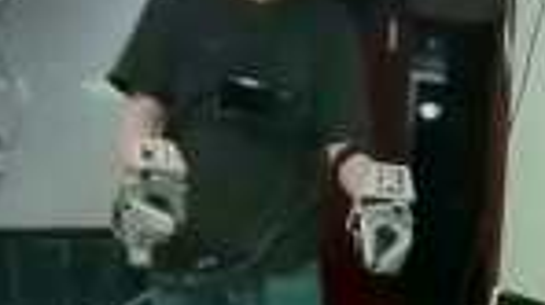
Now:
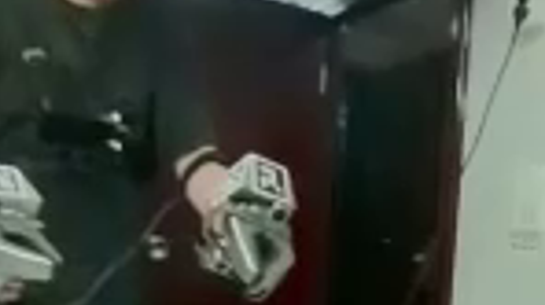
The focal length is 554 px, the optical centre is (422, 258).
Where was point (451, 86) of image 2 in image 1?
[500, 33]
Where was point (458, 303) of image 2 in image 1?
[506, 261]
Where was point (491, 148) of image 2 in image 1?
[535, 97]
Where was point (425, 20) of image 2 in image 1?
out of view
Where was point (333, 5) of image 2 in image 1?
out of view
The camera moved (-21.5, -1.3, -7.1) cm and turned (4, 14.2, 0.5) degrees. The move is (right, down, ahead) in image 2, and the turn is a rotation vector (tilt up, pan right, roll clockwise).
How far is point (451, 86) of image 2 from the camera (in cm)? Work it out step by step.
Match in image 1: (500, 33)
Lens distortion: too large to triangulate
Depth by eye ≈ 141.7 cm
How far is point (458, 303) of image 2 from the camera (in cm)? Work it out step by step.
Match in image 1: (506, 261)
Lens distortion: small
Without the rotation = (506, 261) rotated by (-4, -14.2, -0.5) degrees = (368, 300)
Shift in x = 368 − 458 = -90 px
Pixels from centre = 368 − 422 = -54 px
Depth = (focal length × move right − pixels from centre × move ahead) / shift = (554 × (-21.5) − (-54) × (-7.1)) / (-90) = (-11911 − 383.4) / (-90) = -12294.4 / (-90) = 136.6 cm
